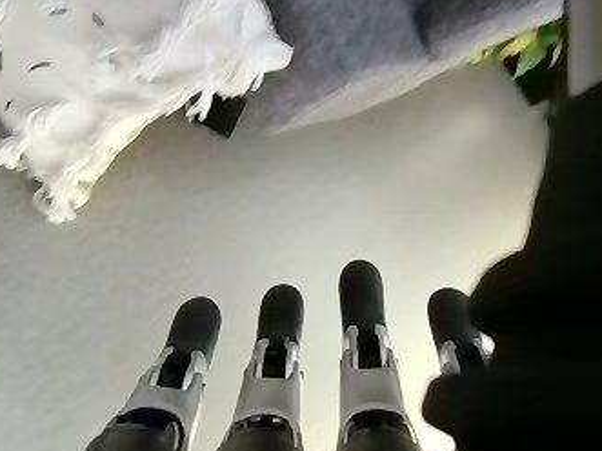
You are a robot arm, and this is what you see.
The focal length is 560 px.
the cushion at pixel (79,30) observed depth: 51 centimeters
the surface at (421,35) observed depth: 65 centimeters
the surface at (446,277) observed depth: 110 centimeters
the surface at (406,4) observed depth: 64 centimeters
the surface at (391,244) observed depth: 104 centimeters
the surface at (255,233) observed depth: 85 centimeters
